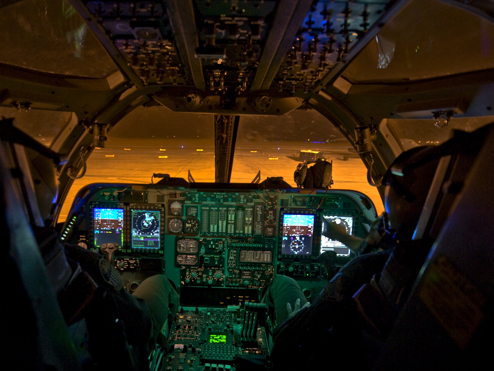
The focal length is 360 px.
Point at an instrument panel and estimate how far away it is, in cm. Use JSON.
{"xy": [217, 261], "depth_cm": 173.8}
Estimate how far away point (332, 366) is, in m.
0.87
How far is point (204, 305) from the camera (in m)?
1.75
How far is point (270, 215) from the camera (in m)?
1.68
